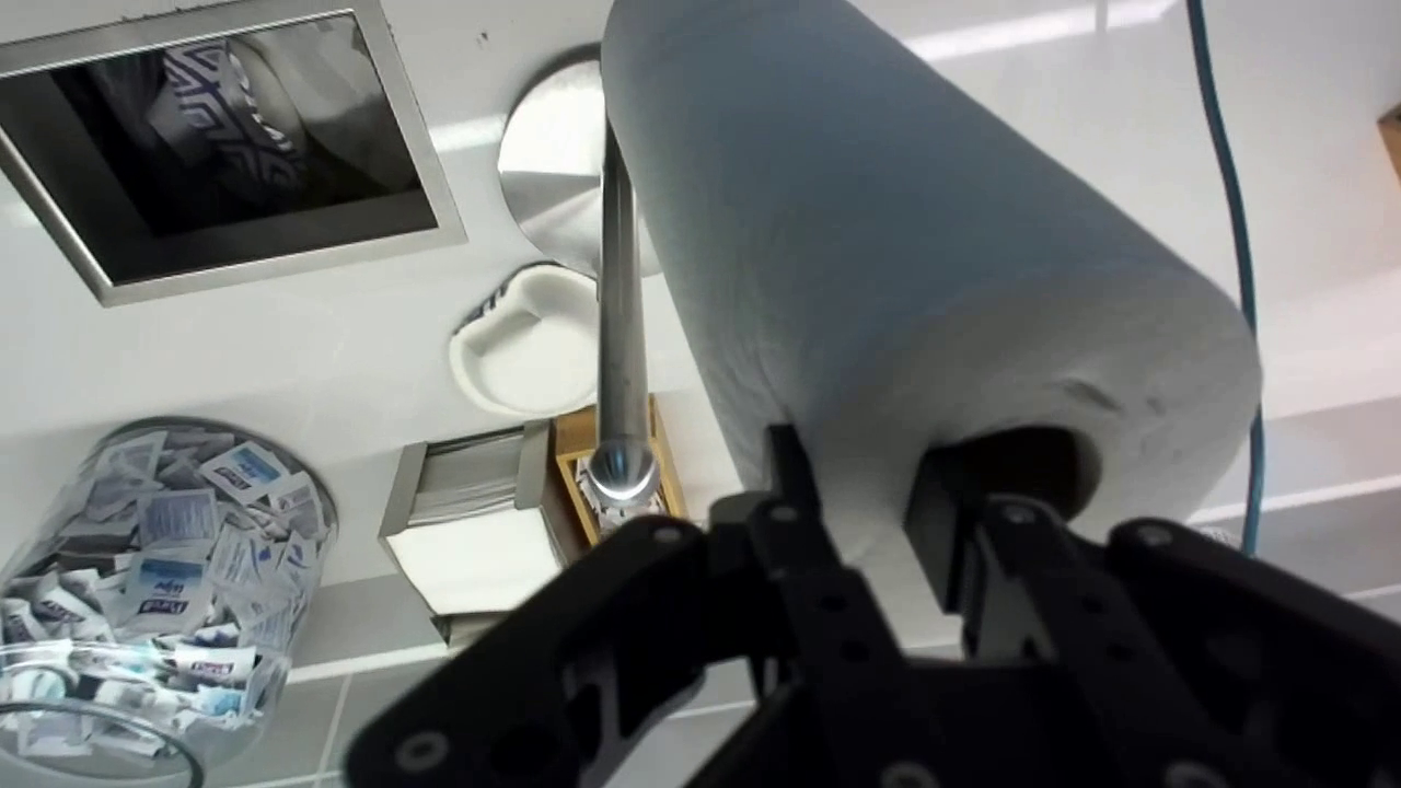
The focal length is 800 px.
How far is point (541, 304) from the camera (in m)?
0.635
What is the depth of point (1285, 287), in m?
0.728
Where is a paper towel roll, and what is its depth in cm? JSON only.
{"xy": [931, 302], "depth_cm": 13.4}
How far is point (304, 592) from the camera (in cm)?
69.4
